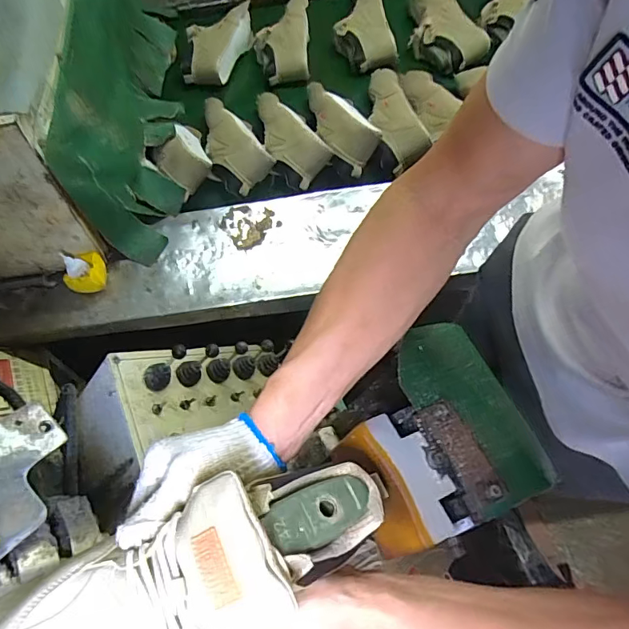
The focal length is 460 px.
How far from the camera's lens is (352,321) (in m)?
0.382

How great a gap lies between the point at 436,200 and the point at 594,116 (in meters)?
0.124

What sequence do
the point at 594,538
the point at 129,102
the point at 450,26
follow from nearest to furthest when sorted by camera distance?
the point at 129,102
the point at 450,26
the point at 594,538

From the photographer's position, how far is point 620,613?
33.1 cm

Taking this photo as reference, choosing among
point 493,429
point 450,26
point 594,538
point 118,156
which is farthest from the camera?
point 594,538

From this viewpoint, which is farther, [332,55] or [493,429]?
[332,55]

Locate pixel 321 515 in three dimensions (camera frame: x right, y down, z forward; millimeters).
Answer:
(1, 135, 317)

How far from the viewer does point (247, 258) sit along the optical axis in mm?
878

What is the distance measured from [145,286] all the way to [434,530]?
652mm

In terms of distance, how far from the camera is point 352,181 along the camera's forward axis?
969mm

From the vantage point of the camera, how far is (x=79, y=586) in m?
0.279

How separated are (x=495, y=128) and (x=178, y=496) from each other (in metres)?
0.337

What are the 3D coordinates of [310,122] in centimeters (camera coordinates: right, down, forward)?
(-1.9, -45.0, 105.9)

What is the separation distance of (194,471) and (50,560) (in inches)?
4.91

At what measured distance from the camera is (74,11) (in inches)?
31.51

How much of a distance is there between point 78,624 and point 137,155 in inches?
32.07

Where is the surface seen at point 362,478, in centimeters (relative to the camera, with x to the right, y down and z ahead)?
(3.1, 12.1, 35.3)

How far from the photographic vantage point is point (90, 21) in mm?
853

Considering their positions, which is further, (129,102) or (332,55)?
(332,55)

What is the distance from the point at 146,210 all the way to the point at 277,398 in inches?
25.37

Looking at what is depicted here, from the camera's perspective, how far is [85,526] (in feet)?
1.144

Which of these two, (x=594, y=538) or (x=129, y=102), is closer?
(x=129, y=102)

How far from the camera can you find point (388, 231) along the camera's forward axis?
1.263 ft
